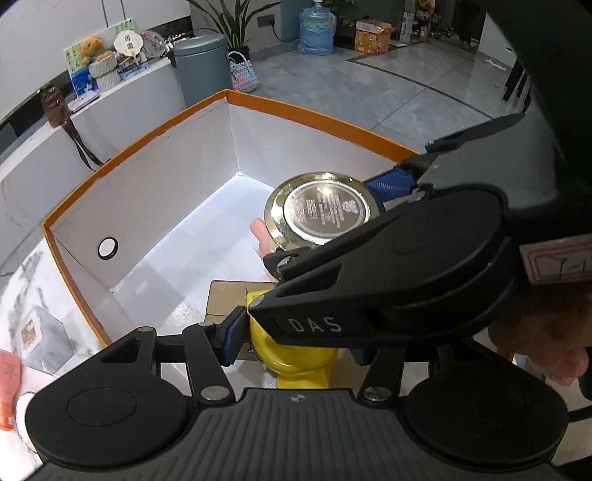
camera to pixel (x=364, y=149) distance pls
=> Somewhere near 20.3 cm.
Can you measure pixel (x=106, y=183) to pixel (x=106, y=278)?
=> Around 9.8 cm.
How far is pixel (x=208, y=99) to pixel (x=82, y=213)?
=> Looks like 15.4 cm.
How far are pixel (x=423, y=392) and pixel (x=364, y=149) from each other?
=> They're about 18.6 cm apart.
